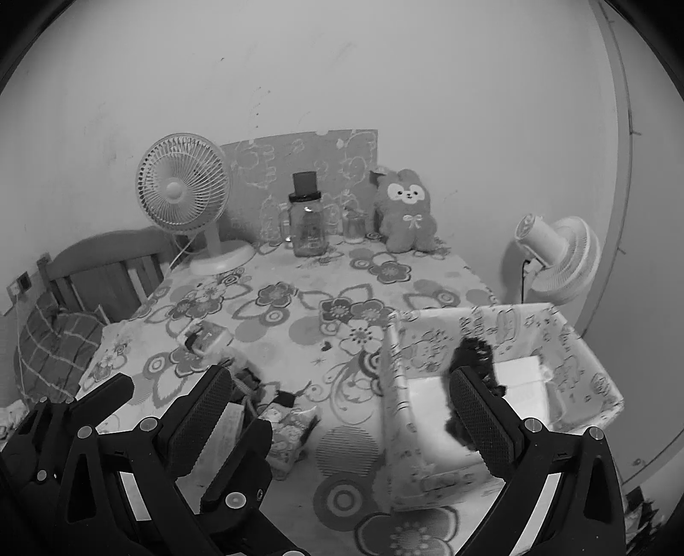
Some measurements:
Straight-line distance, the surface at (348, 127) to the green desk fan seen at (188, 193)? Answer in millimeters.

410

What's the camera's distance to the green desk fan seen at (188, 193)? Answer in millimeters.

412

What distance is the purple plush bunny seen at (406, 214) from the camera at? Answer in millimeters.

560

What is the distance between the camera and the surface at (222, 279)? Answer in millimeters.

528

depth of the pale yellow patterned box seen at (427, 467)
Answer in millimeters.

115

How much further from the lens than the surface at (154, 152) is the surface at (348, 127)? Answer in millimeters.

204

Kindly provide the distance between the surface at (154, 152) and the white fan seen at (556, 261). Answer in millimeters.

1011

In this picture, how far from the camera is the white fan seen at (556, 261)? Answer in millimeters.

556

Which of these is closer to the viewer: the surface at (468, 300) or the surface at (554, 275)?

surface at (468, 300)

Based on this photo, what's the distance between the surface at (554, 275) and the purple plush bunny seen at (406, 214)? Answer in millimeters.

470

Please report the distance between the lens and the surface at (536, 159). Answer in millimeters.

585

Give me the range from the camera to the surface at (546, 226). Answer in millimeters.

542

